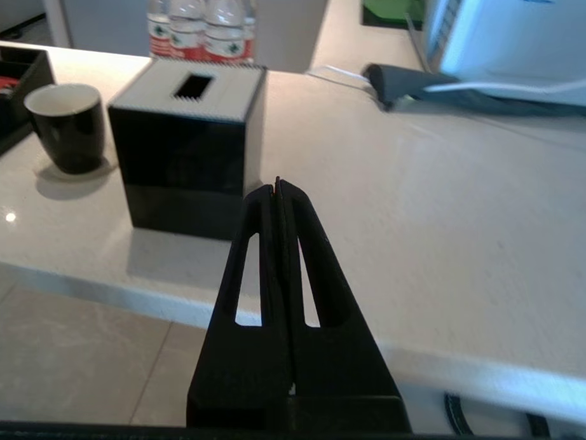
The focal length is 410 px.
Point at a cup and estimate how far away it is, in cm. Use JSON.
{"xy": [69, 121], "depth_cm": 47.9}
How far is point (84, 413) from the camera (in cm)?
116.9
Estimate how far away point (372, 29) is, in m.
0.94
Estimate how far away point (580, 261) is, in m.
0.42
